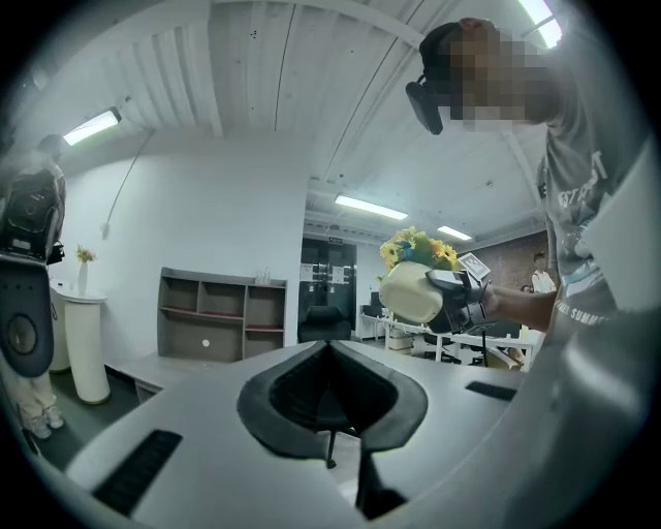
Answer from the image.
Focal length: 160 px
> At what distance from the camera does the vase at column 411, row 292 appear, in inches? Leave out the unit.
11.6
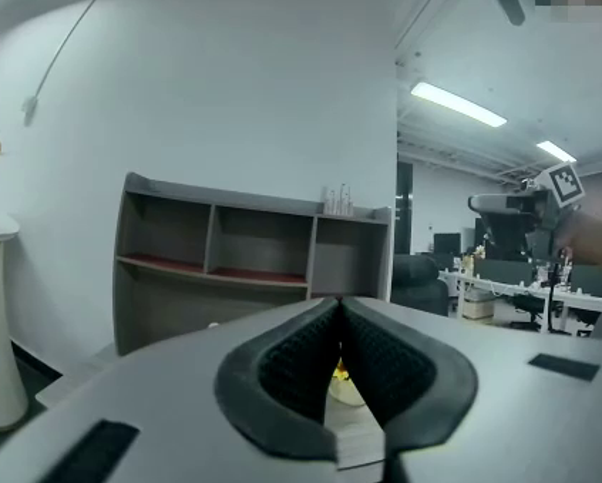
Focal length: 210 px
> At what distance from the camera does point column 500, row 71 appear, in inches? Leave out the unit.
37.3
